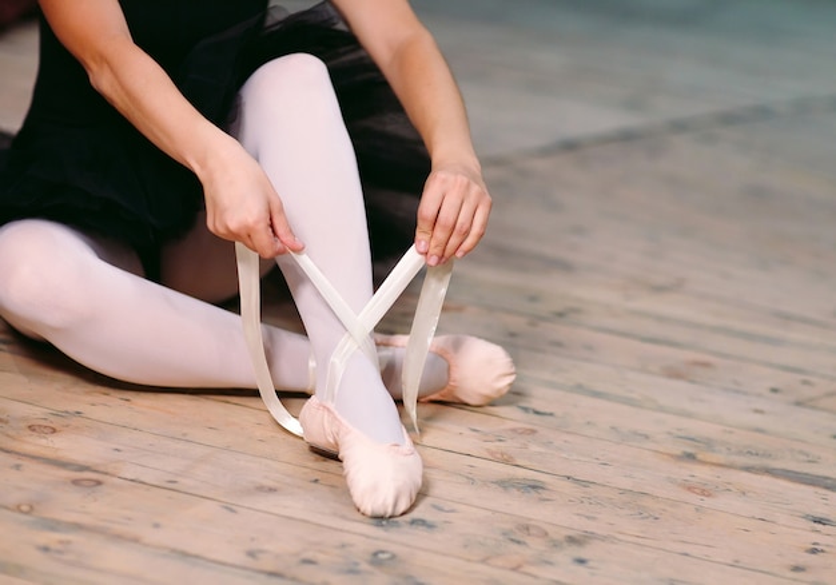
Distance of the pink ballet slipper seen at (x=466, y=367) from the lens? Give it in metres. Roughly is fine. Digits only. 2.4
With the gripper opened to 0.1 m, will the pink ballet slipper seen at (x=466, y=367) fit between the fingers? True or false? True
